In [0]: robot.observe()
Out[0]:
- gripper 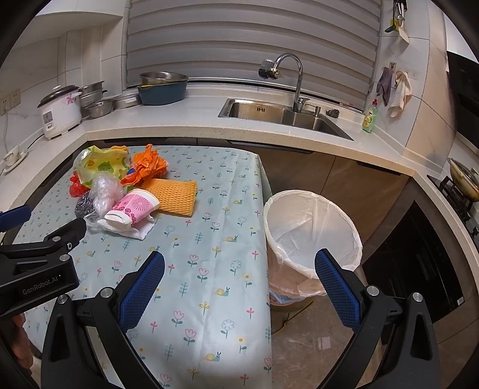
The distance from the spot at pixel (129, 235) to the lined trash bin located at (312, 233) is 47.5cm.
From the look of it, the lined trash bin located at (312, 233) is 52.2cm from the camera.
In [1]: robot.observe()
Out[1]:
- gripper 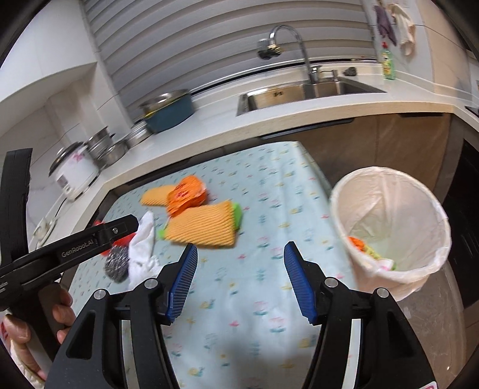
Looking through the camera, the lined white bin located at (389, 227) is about 35.1cm away.
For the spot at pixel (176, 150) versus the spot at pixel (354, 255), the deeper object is the spot at pixel (176, 150).
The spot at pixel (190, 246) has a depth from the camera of 11.2cm.
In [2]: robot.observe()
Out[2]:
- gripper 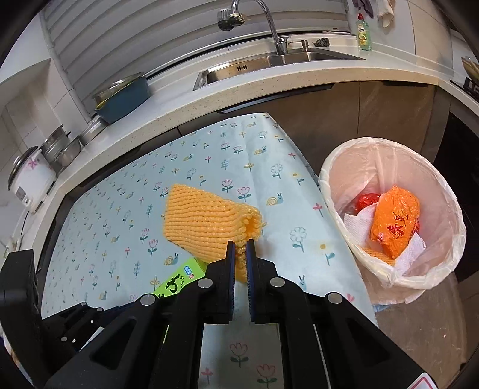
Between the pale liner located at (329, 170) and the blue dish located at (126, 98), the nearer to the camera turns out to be the pale liner.
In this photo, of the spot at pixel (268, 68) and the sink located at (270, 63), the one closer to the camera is the spot at pixel (268, 68).
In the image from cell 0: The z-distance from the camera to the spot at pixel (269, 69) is 67.0cm.
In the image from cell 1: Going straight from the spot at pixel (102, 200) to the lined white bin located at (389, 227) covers 94.5cm.
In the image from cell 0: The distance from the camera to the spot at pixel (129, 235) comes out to 29.0cm.
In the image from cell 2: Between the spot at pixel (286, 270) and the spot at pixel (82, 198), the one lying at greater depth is the spot at pixel (82, 198).
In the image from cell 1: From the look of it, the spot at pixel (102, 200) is 58.2cm from the camera.
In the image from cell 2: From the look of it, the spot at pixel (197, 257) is 16.6cm from the camera.
